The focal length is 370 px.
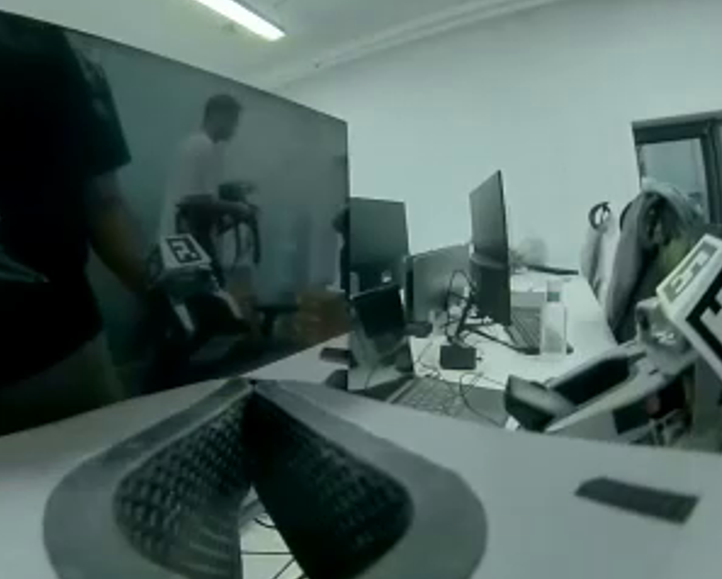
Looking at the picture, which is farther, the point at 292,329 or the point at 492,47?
the point at 492,47

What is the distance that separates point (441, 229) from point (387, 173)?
746 millimetres

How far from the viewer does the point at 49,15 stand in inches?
77.01

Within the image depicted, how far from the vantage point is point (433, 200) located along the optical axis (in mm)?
3384

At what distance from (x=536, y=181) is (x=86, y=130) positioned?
3.33 m

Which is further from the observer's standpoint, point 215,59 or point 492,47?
point 215,59

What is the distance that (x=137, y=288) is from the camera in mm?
198

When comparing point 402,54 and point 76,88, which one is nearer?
point 76,88

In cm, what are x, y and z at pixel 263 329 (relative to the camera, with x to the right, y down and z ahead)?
(-7.7, 3.4, 29.7)

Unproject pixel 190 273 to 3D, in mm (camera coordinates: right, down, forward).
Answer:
(-111, -7, 227)

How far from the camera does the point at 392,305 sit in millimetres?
811

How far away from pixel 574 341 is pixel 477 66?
2.85m

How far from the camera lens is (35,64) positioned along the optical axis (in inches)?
4.51

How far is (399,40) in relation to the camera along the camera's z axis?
3.02 m

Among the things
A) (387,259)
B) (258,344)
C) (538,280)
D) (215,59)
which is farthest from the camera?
(215,59)

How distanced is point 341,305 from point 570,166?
3116 mm

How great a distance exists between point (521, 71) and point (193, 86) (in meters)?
3.46

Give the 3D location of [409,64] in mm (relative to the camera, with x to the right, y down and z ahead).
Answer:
(572, -2125, 3194)

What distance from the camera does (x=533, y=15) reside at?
8.655 ft

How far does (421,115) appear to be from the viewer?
3261 mm

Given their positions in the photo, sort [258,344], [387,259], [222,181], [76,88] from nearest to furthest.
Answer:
1. [76,88]
2. [222,181]
3. [258,344]
4. [387,259]

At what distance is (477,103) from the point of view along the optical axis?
119.37 inches

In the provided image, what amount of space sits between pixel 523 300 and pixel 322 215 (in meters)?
1.44
